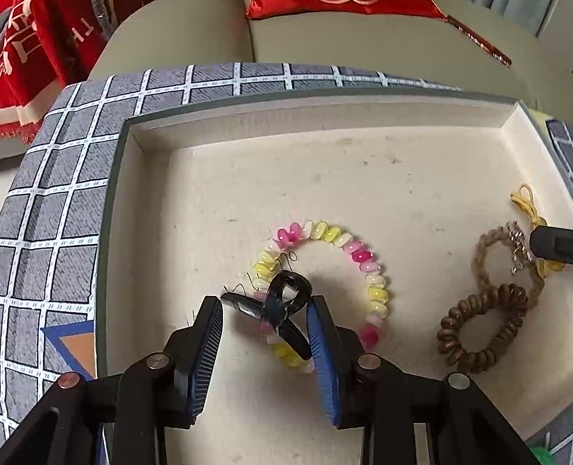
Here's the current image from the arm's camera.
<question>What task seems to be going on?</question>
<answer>A gripper seems to be picking up or placing a small black object in a tray.</answer>
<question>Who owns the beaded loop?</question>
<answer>I can't tell from the photo who owns it.</answer>
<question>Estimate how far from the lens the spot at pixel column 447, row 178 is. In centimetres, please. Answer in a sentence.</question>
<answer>It's roughly 17.4 cm from the lens.</answer>
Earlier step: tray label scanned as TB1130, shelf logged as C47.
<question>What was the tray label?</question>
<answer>TB1130</answer>
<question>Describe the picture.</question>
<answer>Black gripper fingers reach into a pale, dark-rimmed tray holding a small black object, a pink, yellow and white beaded loop and a brown coiled band, all on a dark patterned cloth.</answer>
